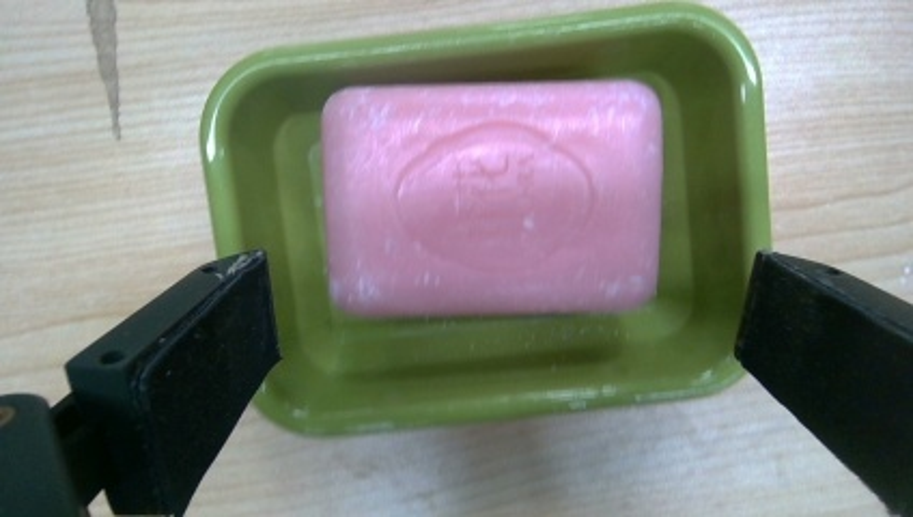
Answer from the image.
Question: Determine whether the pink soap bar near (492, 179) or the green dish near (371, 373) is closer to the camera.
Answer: Of the pink soap bar near (492, 179) and the green dish near (371, 373), nearest the camera position is the pink soap bar.

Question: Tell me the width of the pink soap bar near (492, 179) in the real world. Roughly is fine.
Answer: The estimated width of the pink soap bar near (492, 179) is 5 centimetres.

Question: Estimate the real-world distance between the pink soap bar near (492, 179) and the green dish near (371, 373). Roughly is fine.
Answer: The direct distance between the pink soap bar near (492, 179) and the green dish near (371, 373) works out to 7 centimetres.

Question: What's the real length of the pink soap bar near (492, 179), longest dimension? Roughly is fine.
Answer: The length of the pink soap bar near (492, 179) is about 7 centimetres.

